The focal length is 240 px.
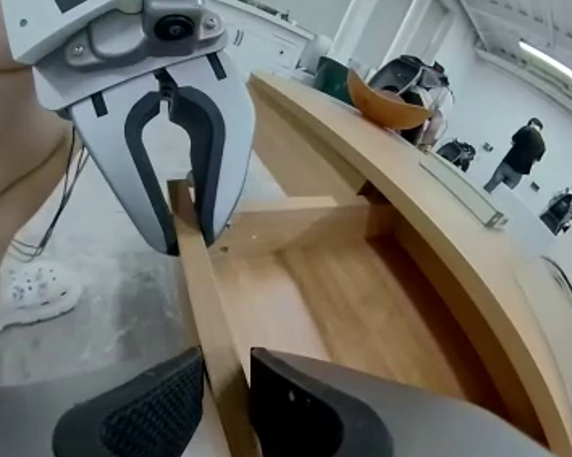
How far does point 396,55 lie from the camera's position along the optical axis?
10.474 ft

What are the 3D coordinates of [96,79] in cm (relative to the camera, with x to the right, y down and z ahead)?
(-8.6, -7.3, 8.3)

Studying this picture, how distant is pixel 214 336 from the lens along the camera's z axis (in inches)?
4.11

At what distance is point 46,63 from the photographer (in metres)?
0.067

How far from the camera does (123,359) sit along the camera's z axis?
35.7 centimetres

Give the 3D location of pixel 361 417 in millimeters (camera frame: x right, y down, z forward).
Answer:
(23, 50, 57)

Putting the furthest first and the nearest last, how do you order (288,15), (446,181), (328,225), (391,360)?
(288,15) → (446,181) → (328,225) → (391,360)

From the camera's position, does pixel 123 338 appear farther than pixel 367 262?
Yes

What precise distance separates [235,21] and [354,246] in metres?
2.105

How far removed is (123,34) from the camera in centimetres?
7.5

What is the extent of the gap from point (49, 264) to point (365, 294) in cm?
57.0

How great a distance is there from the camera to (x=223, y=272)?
0.214 meters

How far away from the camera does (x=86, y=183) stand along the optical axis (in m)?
0.616

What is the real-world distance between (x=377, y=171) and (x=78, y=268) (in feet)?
1.989

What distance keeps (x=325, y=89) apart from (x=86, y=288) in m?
2.847

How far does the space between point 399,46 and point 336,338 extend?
4.332 m

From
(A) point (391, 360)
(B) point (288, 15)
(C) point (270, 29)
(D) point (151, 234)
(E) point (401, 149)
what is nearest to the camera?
(D) point (151, 234)

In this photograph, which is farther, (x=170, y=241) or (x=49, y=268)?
(x=49, y=268)

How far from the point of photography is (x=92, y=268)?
0.445 meters

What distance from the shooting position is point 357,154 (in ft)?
0.868

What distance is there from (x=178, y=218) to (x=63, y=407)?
44.3cm

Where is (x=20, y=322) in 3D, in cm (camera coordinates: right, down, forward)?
(-48.3, 18.2, 26.8)

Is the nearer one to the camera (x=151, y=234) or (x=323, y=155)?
(x=151, y=234)
